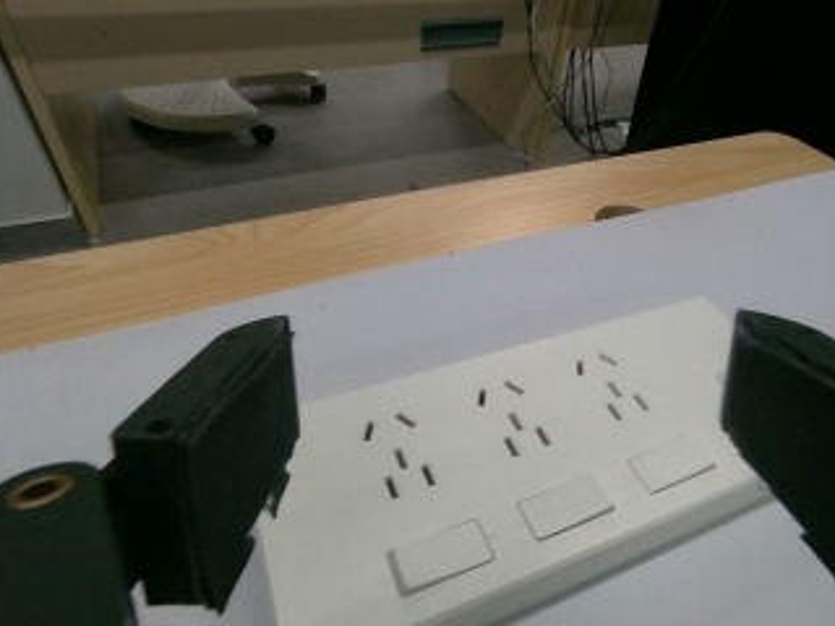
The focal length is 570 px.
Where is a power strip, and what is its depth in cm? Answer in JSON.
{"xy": [502, 473], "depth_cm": 19.0}
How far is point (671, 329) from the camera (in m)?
0.25
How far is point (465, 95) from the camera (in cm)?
193.1
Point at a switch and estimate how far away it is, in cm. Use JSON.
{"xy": [429, 559], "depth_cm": 16.6}
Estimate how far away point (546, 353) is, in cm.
23.1
